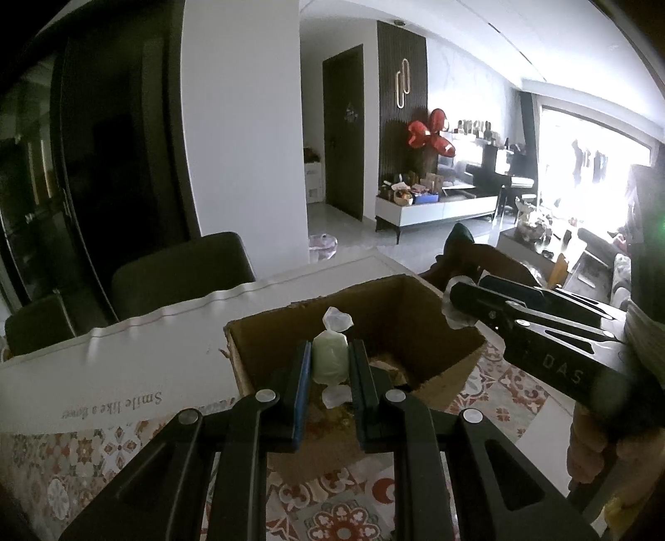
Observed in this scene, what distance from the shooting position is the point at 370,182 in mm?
2557

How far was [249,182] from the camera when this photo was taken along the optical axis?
1.177m

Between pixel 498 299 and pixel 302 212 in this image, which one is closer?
pixel 498 299

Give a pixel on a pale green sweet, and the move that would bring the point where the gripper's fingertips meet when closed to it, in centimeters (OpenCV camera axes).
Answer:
(329,362), offset (0.0, 0.5, -0.9)

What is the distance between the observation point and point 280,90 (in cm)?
98.9

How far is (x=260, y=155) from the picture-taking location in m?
1.130

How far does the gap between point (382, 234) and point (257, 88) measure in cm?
196.7

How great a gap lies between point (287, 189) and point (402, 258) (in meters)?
1.282

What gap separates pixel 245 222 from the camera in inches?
50.23

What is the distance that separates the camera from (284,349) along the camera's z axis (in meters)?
0.296

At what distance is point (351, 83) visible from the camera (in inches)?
87.28

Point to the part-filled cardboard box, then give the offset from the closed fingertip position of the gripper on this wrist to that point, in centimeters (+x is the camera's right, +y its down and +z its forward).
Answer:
(420, 300), offset (11.6, -1.3, 18.0)

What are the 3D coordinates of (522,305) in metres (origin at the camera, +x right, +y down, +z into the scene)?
(0.109, 0.013, 0.114)

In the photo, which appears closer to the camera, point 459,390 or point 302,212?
point 459,390

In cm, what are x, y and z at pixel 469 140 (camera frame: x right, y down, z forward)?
(180.0, -183.0, 256.4)

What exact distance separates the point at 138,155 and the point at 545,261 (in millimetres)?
2667

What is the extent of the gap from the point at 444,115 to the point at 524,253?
1.761 meters

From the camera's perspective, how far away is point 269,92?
97.2 centimetres

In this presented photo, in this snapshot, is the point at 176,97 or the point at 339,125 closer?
the point at 176,97
